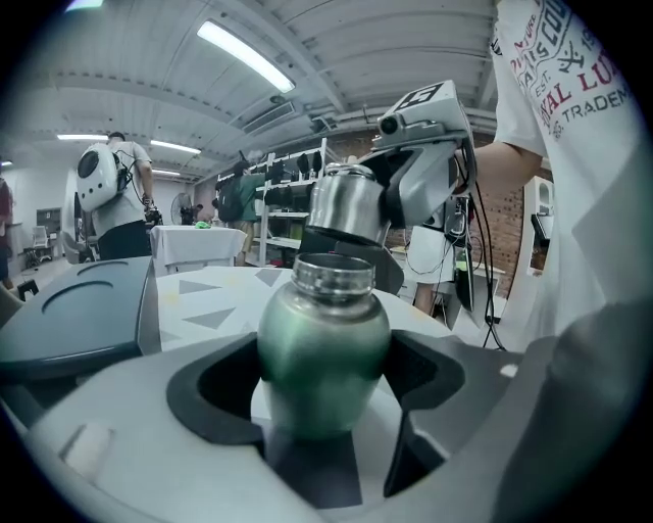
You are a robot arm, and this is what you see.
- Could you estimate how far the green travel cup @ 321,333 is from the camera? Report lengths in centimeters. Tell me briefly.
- The depth of the green travel cup @ 321,333 is 7 centimeters.
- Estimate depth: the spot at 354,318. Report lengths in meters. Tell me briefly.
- The distance between the lens and the spot at 354,318 is 0.07 meters.
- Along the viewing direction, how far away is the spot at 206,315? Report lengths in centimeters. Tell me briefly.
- The camera is separated from the spot at 206,315 by 19 centimeters.
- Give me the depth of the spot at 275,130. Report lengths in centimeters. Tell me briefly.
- Measured from the camera, the spot at 275,130 is 226 centimeters away.
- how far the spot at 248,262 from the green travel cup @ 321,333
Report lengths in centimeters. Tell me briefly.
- Straight-line distance, the spot at 248,262 to the green travel cup @ 321,333: 295 centimeters.
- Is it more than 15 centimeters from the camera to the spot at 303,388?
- No
